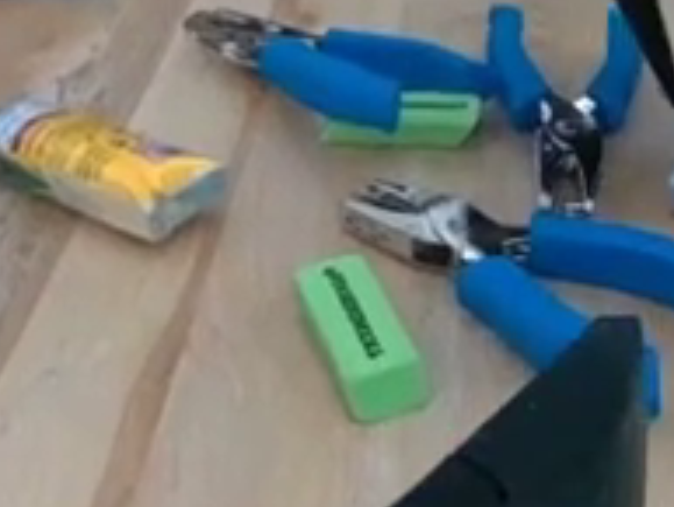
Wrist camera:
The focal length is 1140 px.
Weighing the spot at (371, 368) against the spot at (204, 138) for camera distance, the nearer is the spot at (371, 368).
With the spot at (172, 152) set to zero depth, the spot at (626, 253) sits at -5.8 cm.
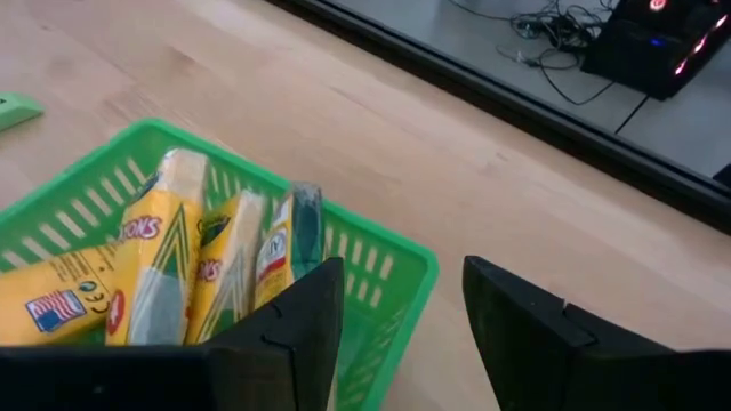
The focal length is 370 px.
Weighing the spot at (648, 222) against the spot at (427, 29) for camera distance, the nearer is the spot at (648, 222).
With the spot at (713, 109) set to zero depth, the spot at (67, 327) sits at -175.8 cm.
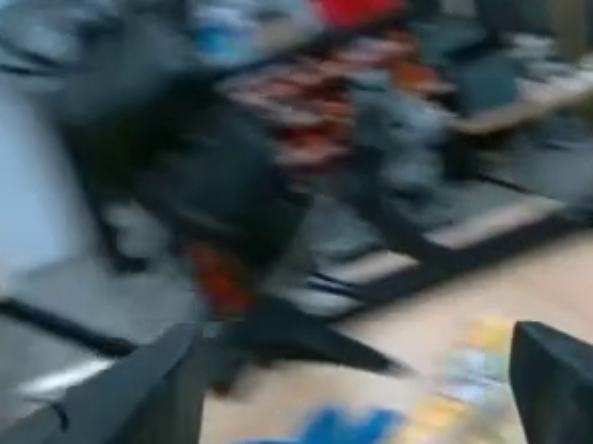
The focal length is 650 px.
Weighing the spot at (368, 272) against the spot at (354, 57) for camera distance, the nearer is the spot at (368, 272).
